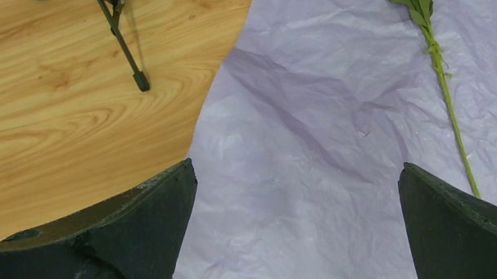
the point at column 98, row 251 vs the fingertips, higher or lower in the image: Lower
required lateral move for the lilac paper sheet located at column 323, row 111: Right
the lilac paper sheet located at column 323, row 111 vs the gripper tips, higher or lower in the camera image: Higher
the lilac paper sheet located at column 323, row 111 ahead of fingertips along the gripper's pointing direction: 153mm
